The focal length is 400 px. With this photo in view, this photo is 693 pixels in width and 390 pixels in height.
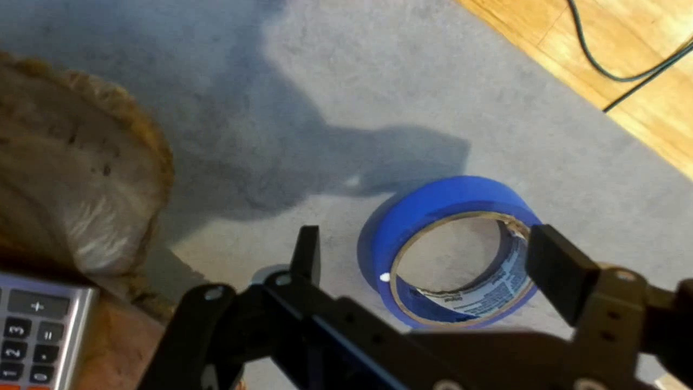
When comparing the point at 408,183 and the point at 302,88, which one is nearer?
the point at 302,88

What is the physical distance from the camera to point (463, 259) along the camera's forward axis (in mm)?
243

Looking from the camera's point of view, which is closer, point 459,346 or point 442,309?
point 459,346

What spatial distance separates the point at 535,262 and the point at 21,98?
18.9 centimetres

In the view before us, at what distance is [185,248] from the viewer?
0.222 meters

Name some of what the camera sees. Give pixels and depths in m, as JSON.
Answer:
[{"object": "blue masking tape", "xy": [449, 196], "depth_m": 0.202}, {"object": "grey calculator", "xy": [41, 324], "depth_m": 0.202}]

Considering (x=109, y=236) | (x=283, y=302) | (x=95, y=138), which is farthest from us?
(x=109, y=236)

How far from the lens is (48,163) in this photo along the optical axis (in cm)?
16.1

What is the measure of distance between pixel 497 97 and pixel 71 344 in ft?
0.847

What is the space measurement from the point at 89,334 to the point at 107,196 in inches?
4.34

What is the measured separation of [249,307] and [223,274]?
13.2 cm

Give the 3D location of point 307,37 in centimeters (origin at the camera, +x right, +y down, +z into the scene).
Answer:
(-1.8, -6.8, 17.0)

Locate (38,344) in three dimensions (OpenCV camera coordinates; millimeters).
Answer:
(-163, 78, 209)

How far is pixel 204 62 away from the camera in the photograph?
0.564 ft

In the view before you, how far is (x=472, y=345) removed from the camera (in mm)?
91

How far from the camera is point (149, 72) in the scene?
6.77 inches

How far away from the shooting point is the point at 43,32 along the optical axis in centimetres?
16.1

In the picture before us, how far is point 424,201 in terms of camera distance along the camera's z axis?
205 mm
